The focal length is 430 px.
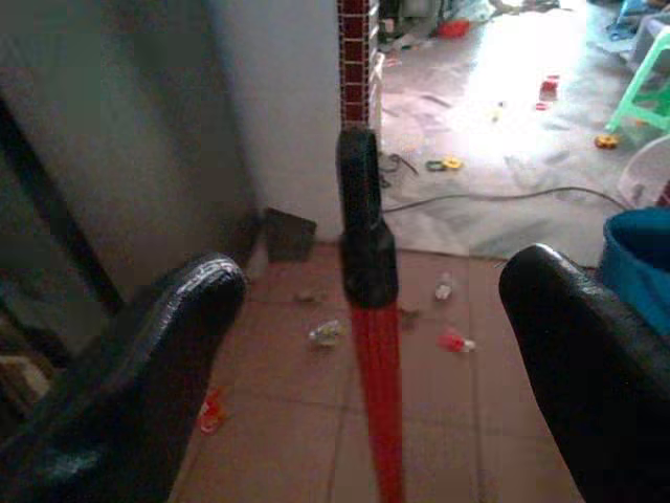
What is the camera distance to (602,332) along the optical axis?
0.230 feet

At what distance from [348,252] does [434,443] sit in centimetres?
85.0

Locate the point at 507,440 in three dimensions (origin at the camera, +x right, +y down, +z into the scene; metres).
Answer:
(0.347, 0.394, 0.874)

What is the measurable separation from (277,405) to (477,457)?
16.96 inches

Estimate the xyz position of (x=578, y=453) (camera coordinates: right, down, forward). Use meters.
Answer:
(0.040, 0.034, 0.072)

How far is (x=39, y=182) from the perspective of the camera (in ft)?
1.869

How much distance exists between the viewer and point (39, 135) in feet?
1.790

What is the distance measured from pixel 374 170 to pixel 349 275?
0.137ft

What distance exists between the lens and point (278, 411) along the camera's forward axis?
3.074 ft

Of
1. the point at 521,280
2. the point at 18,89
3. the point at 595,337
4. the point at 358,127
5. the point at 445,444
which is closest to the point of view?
the point at 595,337

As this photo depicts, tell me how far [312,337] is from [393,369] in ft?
2.883

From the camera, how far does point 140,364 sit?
64 mm

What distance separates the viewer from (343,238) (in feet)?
0.491

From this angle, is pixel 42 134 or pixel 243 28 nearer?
pixel 42 134

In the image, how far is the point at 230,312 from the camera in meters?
0.096

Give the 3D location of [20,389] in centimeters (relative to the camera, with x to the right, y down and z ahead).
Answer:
(-59.8, 26.4, 80.1)

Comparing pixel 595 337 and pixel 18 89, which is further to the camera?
pixel 18 89

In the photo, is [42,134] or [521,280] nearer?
[521,280]

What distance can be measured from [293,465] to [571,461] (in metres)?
0.885

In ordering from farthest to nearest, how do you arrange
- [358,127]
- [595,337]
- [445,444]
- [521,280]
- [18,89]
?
[445,444] → [18,89] → [358,127] → [521,280] → [595,337]

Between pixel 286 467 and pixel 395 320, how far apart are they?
0.795 m

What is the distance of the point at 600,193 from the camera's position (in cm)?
152.7

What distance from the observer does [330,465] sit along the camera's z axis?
0.853 metres
